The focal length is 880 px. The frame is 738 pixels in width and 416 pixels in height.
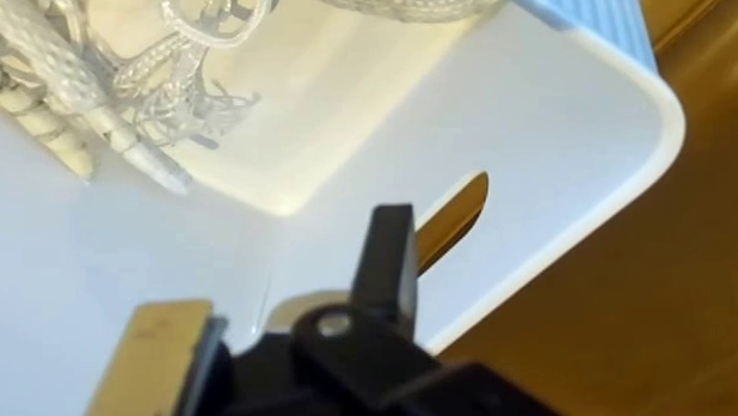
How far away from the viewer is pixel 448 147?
34.5cm

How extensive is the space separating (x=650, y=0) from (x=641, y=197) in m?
0.126

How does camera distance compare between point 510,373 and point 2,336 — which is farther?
point 510,373

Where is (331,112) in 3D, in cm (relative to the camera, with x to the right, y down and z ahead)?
(-1.8, -4.7, 43.2)

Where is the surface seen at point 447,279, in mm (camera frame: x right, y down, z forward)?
(26, 24, 295)

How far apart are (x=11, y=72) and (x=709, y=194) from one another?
0.347m

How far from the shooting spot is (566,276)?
493mm

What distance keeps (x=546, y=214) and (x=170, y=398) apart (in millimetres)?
171

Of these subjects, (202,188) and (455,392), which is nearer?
(455,392)

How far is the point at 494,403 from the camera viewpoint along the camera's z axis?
93 mm

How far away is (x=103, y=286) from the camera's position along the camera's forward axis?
0.425 metres

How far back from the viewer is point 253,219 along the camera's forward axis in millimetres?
480

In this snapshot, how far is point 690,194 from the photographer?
1.443 ft

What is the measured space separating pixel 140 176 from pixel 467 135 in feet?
0.655

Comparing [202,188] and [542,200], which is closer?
[542,200]

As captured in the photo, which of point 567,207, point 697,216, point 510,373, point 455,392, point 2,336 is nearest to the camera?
point 455,392

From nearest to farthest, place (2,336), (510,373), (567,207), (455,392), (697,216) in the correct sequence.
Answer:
1. (455,392)
2. (567,207)
3. (2,336)
4. (697,216)
5. (510,373)

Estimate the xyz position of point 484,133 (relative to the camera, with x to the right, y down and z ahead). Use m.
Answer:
(0.043, -0.028, 0.321)

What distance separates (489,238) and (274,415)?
0.182 m

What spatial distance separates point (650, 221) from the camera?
457mm

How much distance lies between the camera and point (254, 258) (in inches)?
18.46

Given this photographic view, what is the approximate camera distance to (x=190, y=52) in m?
0.415

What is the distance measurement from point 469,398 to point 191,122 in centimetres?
37.1
